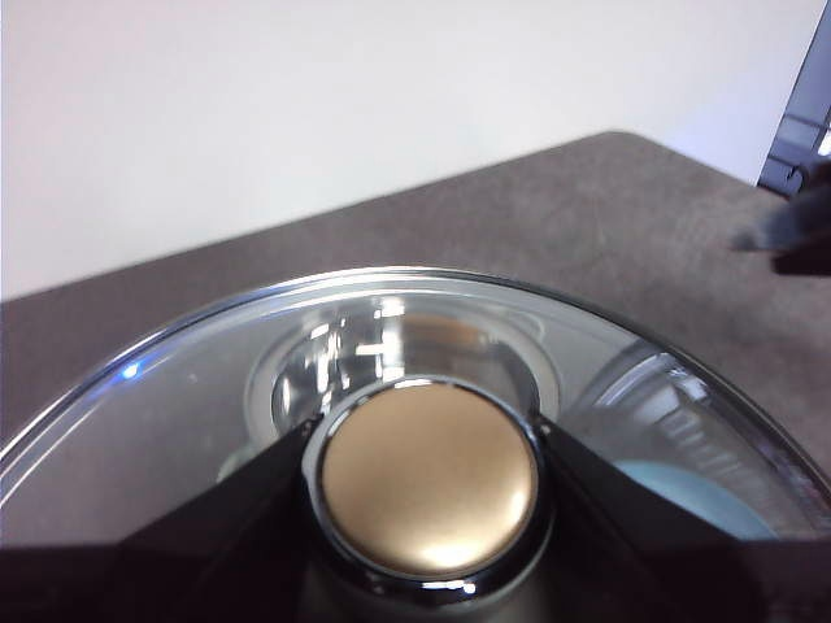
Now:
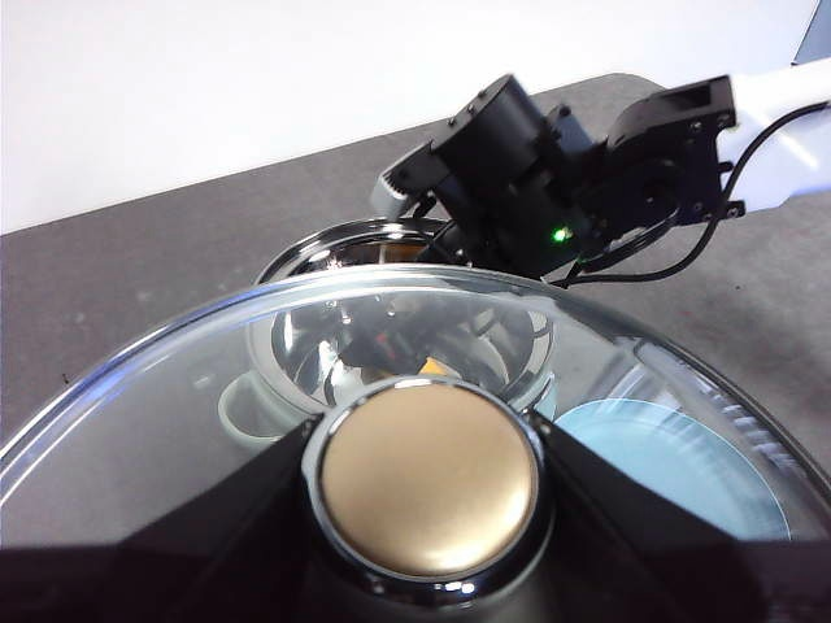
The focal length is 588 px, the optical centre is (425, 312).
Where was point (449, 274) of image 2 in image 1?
moved
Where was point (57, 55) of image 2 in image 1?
[61, 127]
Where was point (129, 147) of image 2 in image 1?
[131, 214]
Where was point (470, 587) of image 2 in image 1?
moved
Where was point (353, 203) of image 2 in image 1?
[355, 265]
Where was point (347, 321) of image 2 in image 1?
hidden
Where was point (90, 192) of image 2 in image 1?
[91, 259]
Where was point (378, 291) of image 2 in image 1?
moved
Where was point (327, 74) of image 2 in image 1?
[329, 139]
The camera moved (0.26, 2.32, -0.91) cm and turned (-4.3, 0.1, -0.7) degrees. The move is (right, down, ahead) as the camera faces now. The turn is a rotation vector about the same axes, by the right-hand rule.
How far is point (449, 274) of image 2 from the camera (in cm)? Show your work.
Same point in image 1: it moved, so can't triangulate
Depth: about 20.7 cm
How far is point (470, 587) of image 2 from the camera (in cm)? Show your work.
Same point in image 1: it moved, so can't triangulate
Depth: about 8.5 cm
